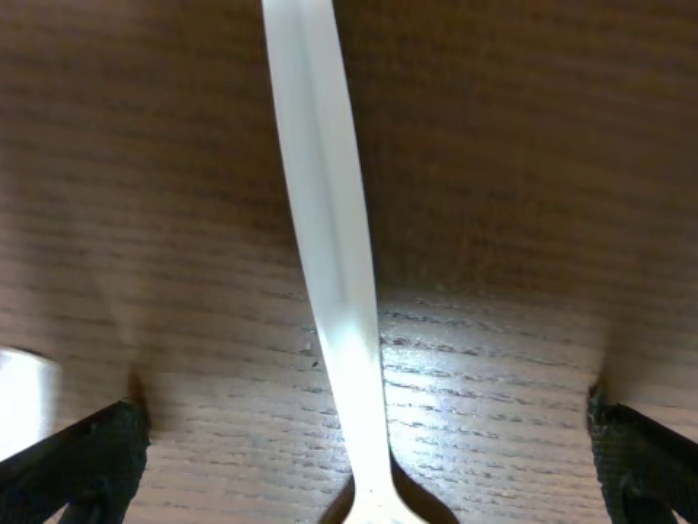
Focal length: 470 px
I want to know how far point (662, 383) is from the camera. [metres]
0.092 meters
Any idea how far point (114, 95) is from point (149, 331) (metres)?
0.042 meters
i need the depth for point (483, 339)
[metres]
0.089 meters
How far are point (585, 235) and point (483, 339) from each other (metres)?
0.026 meters
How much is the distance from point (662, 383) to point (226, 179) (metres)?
0.092 meters
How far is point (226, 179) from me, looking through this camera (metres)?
0.078 meters
